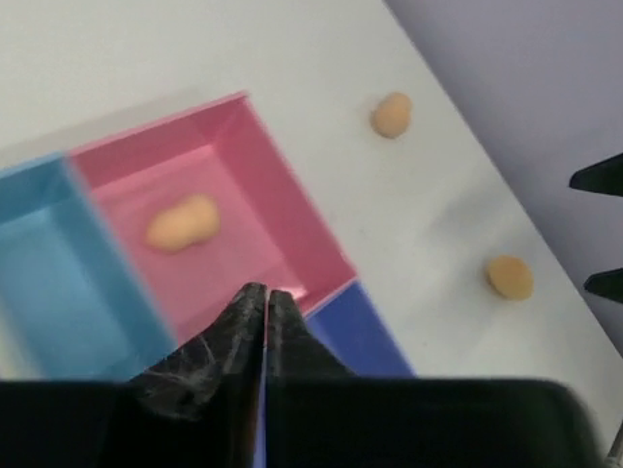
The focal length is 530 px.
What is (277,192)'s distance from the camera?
1.390 ft

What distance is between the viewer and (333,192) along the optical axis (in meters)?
0.52

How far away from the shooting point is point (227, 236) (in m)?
0.43

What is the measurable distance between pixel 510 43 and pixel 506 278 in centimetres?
29.0

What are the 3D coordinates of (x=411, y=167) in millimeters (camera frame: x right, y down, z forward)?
(112, -74, 601)

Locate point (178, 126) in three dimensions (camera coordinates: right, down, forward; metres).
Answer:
(-0.095, -0.077, 0.376)

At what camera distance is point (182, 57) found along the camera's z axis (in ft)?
1.57

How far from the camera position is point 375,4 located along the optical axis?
0.68 meters

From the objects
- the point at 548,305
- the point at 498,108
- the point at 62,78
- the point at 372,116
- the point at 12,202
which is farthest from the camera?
the point at 498,108

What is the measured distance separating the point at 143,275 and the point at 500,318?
39.7 centimetres

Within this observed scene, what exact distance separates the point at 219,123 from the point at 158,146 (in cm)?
5.8

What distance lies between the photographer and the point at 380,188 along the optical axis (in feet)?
1.84

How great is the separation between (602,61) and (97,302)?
58.5 centimetres

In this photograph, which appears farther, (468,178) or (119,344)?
(468,178)

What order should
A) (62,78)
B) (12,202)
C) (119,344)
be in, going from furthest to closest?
(62,78) > (119,344) > (12,202)

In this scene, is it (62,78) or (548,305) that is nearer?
(62,78)

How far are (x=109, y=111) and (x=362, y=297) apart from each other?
249 mm

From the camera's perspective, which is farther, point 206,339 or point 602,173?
point 602,173

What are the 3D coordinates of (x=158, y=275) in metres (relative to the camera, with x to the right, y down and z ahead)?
(-0.114, 0.031, 0.387)

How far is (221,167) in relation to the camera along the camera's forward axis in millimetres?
453

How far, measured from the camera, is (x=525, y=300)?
62.7 centimetres

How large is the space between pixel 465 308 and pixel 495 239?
116mm

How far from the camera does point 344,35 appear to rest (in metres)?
0.62
